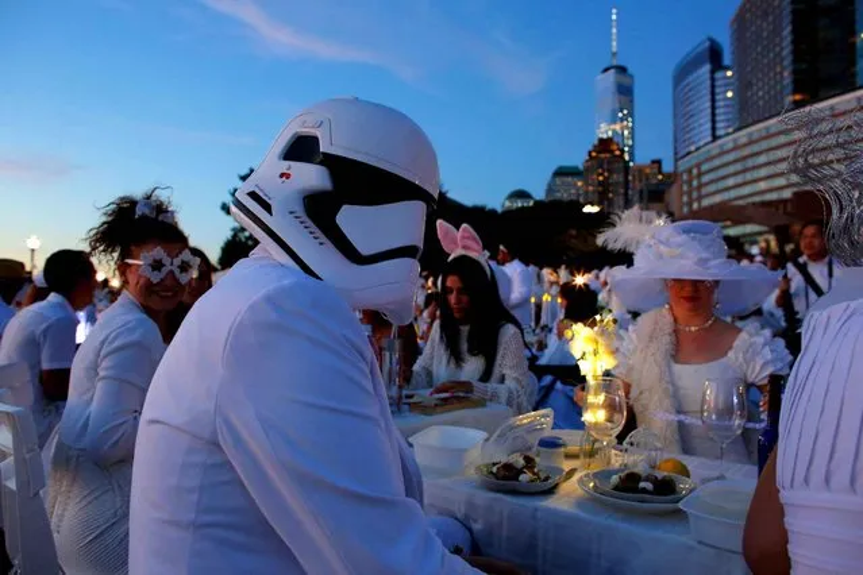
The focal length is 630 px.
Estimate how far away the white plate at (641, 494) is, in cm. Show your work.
Edges: (584, 477), (694, 487)
True size ≈ 34.0 cm
Size in the image = √((694 − 584)² + (487 − 477)²) = 110 px
Depth = focal length × true size ÷ size in the image = 630 × 34.0 ÷ 110 = 194.7 cm
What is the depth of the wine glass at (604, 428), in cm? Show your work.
Edges: (604, 376), (604, 466)
True size ≈ 32.9 cm
Size in the image = 466 − 376 = 90 px
Depth = focal length × true size ÷ size in the image = 630 × 32.9 ÷ 90 = 230.3 cm
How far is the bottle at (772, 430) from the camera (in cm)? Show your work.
Edges: (777, 374), (760, 474)
True size ≈ 34.2 cm
Size in the image = √((777 − 760)² + (474 − 374)²) = 101 px
Depth = focal length × true size ÷ size in the image = 630 × 34.2 ÷ 101 = 213.3 cm
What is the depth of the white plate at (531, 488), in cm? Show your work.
Edges: (475, 473), (573, 474)
True size ≈ 32.6 cm
Size in the image = √((573 − 475)² + (474 − 473)²) = 98 px
Depth = focal length × true size ÷ size in the image = 630 × 32.6 ÷ 98 = 209.6 cm
